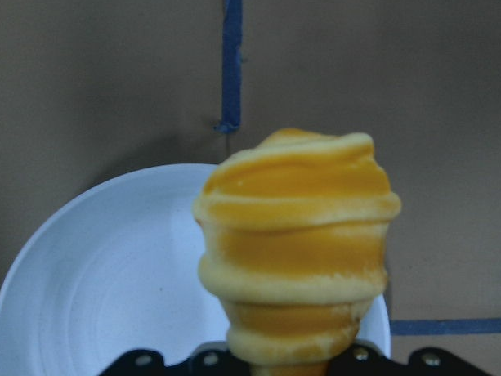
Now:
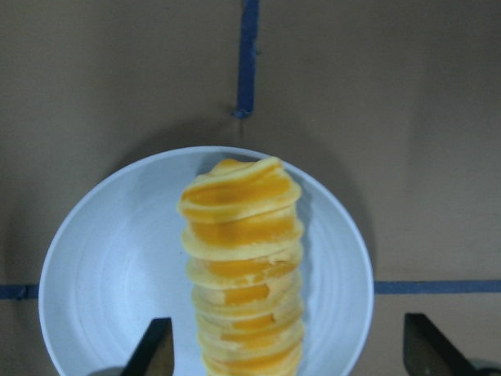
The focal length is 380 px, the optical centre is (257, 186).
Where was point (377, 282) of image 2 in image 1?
[393, 322]
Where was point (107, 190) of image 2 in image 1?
[71, 215]
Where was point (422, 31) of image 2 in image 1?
[427, 31]
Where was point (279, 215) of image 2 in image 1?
moved
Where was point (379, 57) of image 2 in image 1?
[380, 61]
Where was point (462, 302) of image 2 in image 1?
[497, 345]
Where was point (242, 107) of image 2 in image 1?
[227, 120]
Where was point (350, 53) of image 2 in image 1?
[346, 58]
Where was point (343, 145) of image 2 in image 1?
hidden
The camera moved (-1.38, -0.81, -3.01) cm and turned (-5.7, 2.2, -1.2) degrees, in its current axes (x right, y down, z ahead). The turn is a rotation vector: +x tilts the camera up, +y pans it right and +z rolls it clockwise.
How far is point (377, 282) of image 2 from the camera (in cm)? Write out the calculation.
In image 1: (393, 322)
Lens distortion: small
With the camera's turn undone = (393, 322) rotated by (5.7, -2.2, 1.2) degrees = (371, 282)
Disparity in x = 371 − 377 = -6 px, too small to triangulate
Depth ≈ 26.5 cm
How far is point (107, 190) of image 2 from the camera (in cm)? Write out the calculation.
In image 1: (71, 215)
Lens distortion: small
With the camera's turn undone = (71, 215) rotated by (5.7, -2.2, 1.2) degrees = (53, 173)
Disparity in x = 53 − 107 = -54 px
Pixels from centre = 53 − 257 = -204 px
Depth = (focal length × move right − pixels from centre × move ahead) ÷ disparity = (380 × (-1.38) − (-204) × (-3.01)) ÷ (-54) = (-524.4 − 614.04) ÷ (-54) = -1138.44 ÷ (-54) = 21.1 cm
